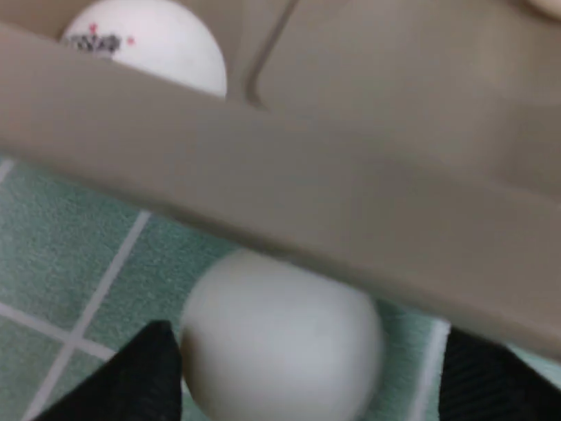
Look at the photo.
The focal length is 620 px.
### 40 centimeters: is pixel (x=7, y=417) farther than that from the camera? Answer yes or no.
no

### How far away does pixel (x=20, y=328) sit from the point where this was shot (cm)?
16.6

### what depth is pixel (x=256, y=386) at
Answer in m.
0.110

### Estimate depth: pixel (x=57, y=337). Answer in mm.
164

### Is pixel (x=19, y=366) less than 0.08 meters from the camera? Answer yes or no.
no

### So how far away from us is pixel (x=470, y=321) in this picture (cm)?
7.1

